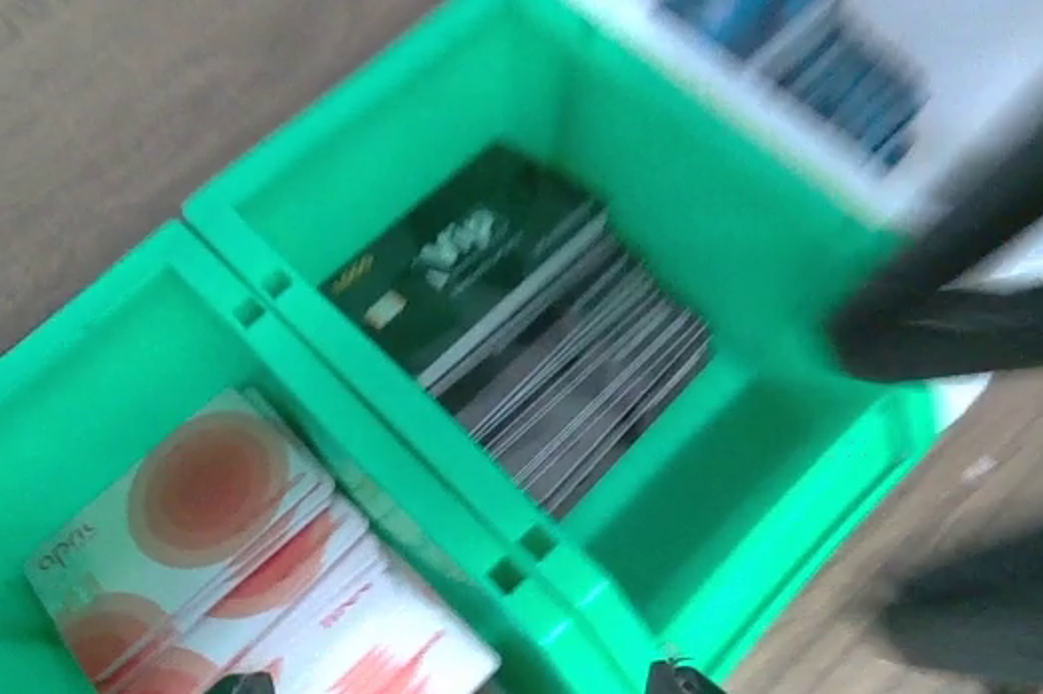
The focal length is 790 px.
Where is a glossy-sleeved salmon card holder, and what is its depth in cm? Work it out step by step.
Pixel: (135, 570)
Endpoints: (62, 633), (291, 435)
Apparent span = √((291 − 62)² + (633 − 435)²) = 303 px
Physical span ≈ 8.6 cm
Distance = focal length × physical span / apparent span = 790 × 8.6 / 303 = 22.4 cm
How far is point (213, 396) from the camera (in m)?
0.247
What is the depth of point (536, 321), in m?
0.247
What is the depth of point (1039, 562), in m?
0.075
